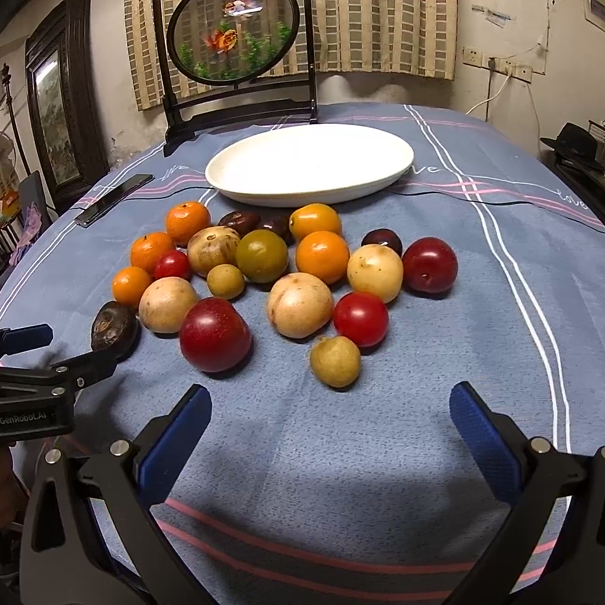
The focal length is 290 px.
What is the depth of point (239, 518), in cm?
9.6
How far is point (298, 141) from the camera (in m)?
0.39
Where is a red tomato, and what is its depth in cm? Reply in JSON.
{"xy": [360, 319], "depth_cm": 15.1}
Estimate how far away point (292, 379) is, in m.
0.15
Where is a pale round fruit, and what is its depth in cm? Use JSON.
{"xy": [299, 305], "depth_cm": 15.8}
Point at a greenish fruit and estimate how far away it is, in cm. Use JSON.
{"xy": [261, 256], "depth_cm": 18.5}
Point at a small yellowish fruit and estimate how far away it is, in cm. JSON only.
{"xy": [335, 362], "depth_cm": 13.6}
